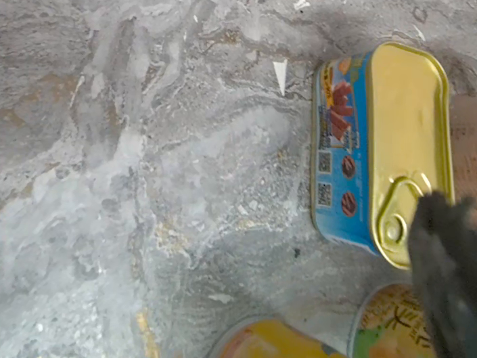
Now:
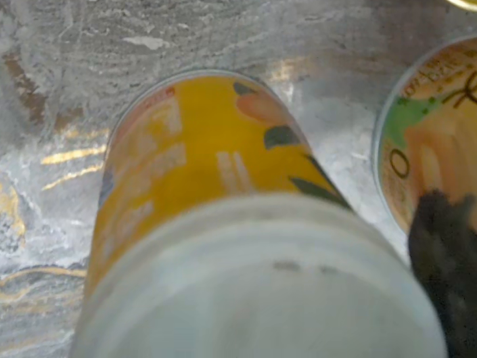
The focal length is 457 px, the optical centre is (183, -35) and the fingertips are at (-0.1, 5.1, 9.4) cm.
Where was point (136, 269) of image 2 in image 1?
out of view
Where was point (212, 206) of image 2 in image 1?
out of view
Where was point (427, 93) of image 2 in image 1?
[375, 323]
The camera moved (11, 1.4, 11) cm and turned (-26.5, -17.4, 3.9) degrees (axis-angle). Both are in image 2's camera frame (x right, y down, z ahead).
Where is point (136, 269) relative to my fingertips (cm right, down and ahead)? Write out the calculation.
In image 1: out of view, so can't triangulate
Estimated depth ≈ 7.5 cm
Right of the camera ≈ -0.8 cm
Down from the camera ≈ 4.6 cm
From the fingertips = (right, down, depth) − fingertips = (-0.8, 4.6, 7.5) − (-0.1, 5.1, 9.4) = (-0.7, -0.5, -1.9) cm
Between the fingers? maybe
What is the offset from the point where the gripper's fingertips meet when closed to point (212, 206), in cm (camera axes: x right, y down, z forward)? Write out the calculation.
In image 1: out of view, so can't triangulate
Estimated depth ≈ 7.8 cm
Right of the camera ≈ 0.5 cm
Down from the camera ≈ 3.8 cm
From the fingertips = (right, down, depth) − fingertips = (0.5, 3.8, 7.8) − (-0.1, 5.1, 9.4) = (0.6, -1.3, -1.6) cm
Between the fingers? no
